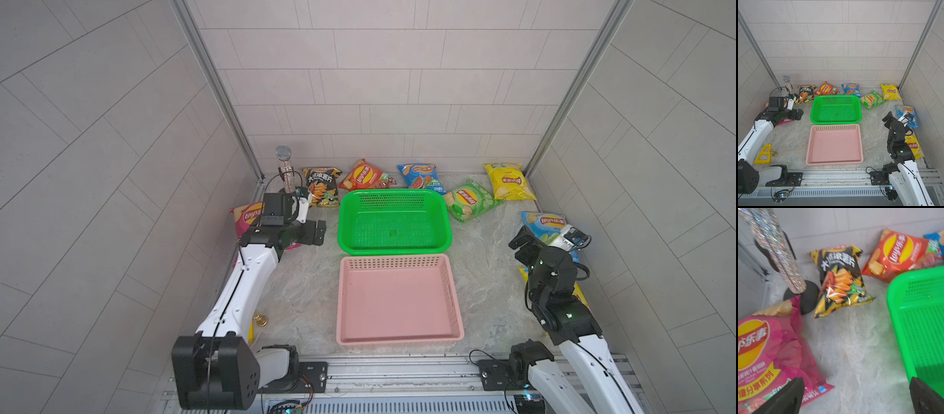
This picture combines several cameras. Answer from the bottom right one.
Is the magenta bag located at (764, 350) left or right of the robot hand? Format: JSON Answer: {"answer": "left"}
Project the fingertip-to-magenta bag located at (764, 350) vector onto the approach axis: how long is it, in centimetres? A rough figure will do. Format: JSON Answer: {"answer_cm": 10}
